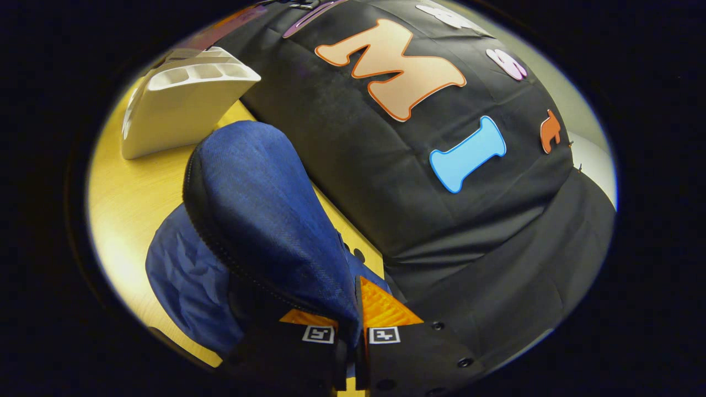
- the spot at pixel (449, 95) depth (from camera) (inches): 14.2
- camera range to the spot at pixel (410, 294) (inches): 27.4
- real distance the spot at pixel (495, 156) to the spot at pixel (410, 294) (inches): 29.2
- sensor-to-spot at pixel (495, 156) distance (inches): 16.6
- camera depth of the spot at pixel (379, 247) (inches): 24.5
- the spot at pixel (389, 232) distance from viewpoint (inches): 23.1
- larger camera distance the spot at pixel (468, 167) or the spot at pixel (375, 245): spot at pixel (375, 245)
